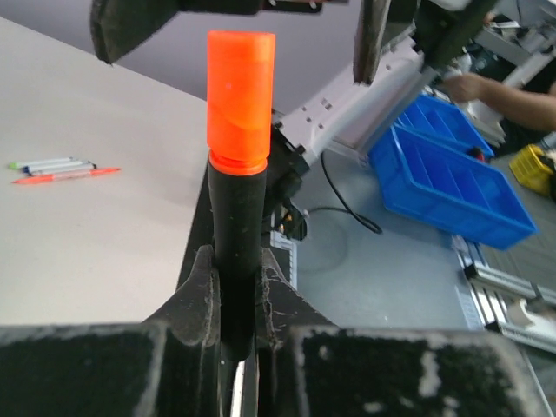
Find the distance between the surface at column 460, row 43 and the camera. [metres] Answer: That's 0.472m.
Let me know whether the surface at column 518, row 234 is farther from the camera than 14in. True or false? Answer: True
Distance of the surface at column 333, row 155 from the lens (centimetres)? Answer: Approximately 83.6cm.
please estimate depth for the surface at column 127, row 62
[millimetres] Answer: It's about 723mm away.
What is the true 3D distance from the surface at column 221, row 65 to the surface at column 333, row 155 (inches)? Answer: Close to 30.3in.
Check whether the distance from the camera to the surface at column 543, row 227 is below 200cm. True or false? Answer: False
